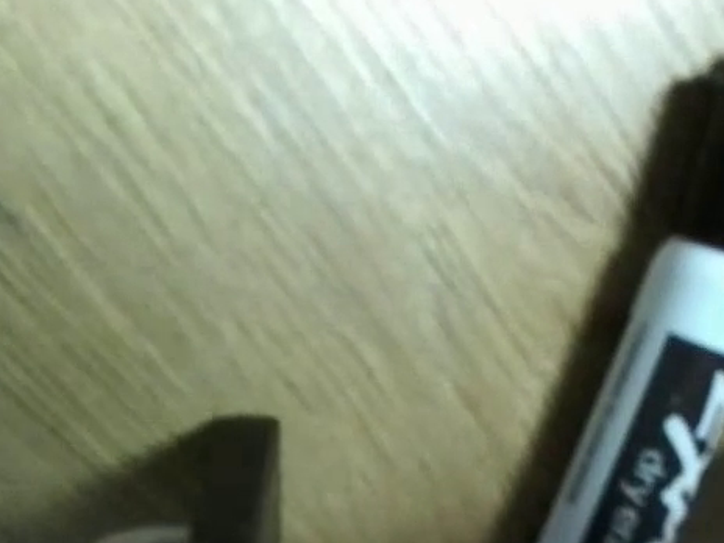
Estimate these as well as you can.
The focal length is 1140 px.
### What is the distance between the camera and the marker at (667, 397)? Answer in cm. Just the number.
16.5

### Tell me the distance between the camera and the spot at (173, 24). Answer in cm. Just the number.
15.8

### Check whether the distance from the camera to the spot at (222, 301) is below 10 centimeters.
no

